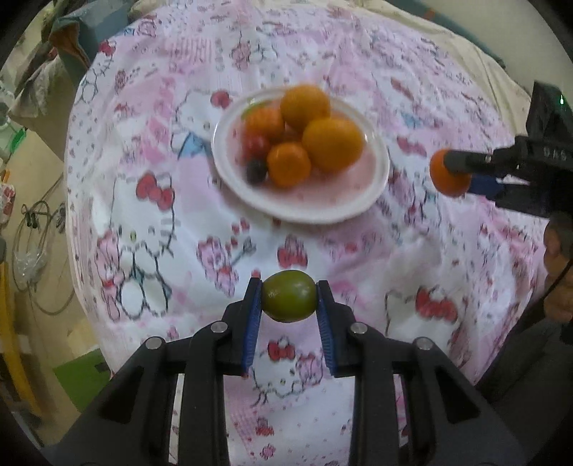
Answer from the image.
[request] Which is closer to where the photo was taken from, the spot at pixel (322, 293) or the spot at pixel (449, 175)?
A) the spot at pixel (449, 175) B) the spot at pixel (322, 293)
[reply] B
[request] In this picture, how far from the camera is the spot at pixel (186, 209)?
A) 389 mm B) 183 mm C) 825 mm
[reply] B
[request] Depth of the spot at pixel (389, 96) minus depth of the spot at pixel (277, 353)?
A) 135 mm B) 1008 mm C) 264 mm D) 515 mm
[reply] A
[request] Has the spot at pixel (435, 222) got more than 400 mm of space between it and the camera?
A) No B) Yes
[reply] A
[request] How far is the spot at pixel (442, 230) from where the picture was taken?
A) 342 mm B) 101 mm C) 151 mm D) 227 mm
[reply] D
